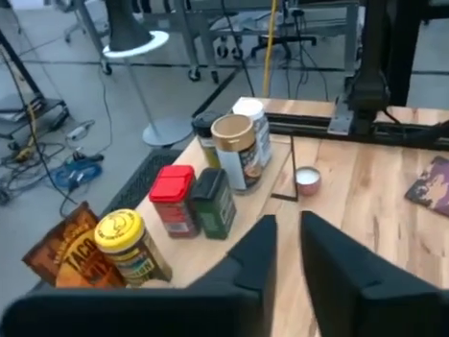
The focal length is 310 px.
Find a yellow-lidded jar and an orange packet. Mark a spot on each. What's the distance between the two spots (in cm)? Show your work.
Yellow-lidded jar: at (123, 239), depth ≈ 30.7 cm
Orange packet: at (65, 258), depth ≈ 32.0 cm
Gap in the image plane ≈ 7.0 cm
Depth gap = 32.0 - 30.7 = 1.3 cm
Distance = √(gap in the image plane² + depth gap²) = √(7.0² + 1.3²) = 7.1 cm
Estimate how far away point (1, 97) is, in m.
2.935
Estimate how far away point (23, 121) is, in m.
2.556
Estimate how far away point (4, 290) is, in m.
1.490
